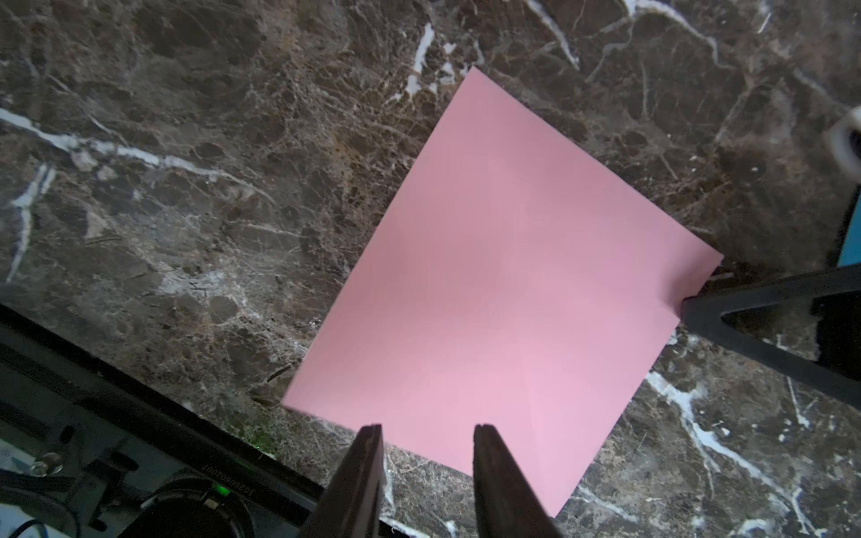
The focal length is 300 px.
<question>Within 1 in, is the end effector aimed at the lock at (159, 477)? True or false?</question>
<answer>not in this picture</answer>
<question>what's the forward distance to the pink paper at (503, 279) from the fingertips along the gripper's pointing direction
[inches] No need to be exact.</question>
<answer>4</answer>
